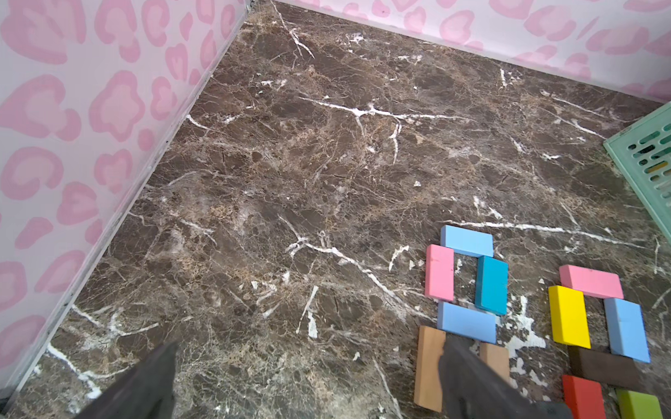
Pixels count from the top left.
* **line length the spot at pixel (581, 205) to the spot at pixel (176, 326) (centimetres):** 56.7
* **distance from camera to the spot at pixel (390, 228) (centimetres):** 38.7
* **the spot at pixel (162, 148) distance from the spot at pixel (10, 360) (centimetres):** 30.0
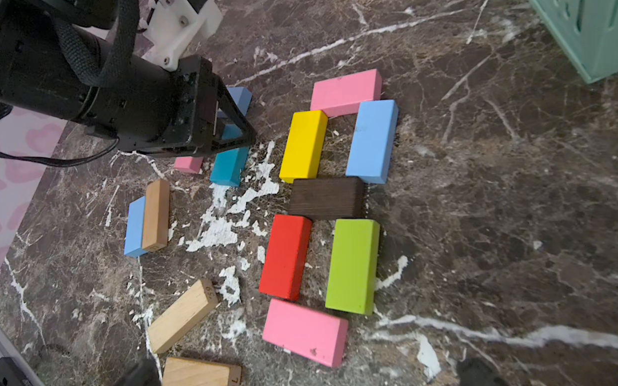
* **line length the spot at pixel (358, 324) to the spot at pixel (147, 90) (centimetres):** 21.5
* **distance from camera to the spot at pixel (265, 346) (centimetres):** 26.9
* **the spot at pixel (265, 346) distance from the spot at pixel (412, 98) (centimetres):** 21.8
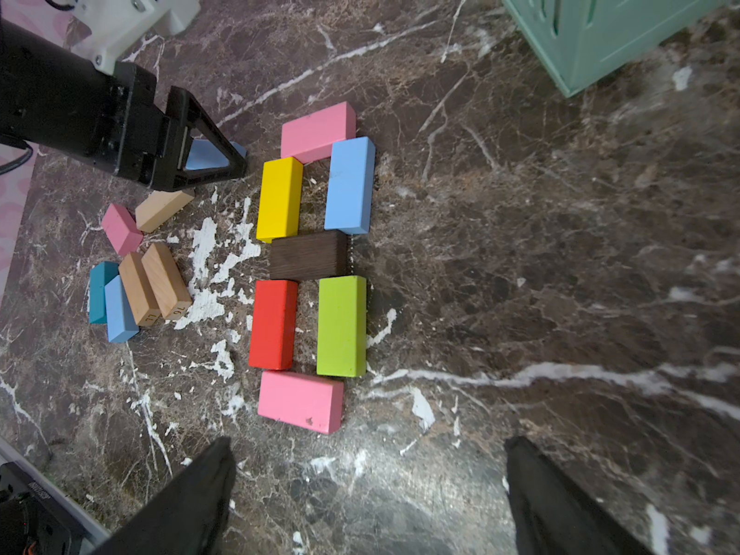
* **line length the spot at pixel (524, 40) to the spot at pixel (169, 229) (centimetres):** 34.4
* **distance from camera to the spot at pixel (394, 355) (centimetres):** 20.0
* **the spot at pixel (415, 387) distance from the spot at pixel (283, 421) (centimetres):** 9.4
